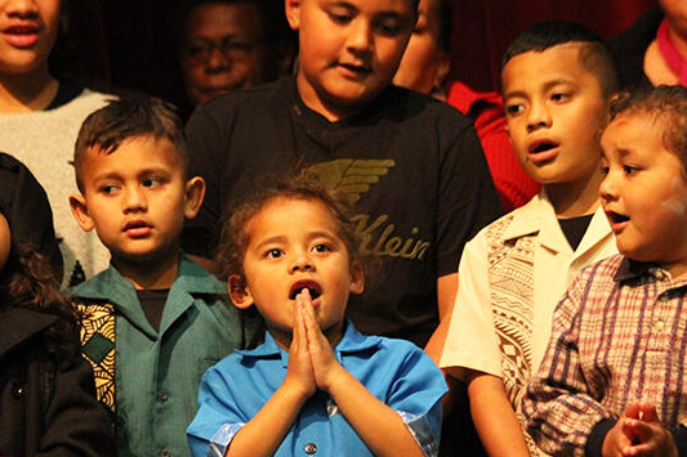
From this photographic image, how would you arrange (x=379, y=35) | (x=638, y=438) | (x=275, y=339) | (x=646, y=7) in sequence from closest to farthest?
(x=638, y=438)
(x=275, y=339)
(x=379, y=35)
(x=646, y=7)

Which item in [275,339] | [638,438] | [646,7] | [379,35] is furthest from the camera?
[646,7]

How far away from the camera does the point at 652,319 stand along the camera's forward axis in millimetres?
5177

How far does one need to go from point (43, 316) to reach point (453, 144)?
1.46 m

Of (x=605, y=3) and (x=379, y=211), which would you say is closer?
(x=379, y=211)

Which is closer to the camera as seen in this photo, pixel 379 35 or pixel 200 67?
pixel 379 35

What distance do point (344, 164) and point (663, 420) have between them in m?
1.68

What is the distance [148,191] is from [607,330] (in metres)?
1.32

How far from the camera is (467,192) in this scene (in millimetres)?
6613

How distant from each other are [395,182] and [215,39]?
7.89 feet

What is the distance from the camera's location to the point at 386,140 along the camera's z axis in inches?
263

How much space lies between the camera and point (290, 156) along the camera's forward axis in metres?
6.64

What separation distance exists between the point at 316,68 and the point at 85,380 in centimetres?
141

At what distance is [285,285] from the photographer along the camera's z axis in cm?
564

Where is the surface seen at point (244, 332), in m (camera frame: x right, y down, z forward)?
(-0.22, 0.23, 6.14)

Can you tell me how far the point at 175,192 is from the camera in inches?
244

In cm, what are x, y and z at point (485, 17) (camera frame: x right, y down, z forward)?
(47, -70, 929)

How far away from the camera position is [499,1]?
9137 mm

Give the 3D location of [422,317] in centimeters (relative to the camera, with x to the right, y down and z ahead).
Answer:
(18, 21, 654)

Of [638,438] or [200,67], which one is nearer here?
[638,438]

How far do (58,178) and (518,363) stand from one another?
5.21 feet

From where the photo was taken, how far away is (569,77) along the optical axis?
6.43 meters

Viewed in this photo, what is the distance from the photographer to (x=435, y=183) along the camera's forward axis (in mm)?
6598
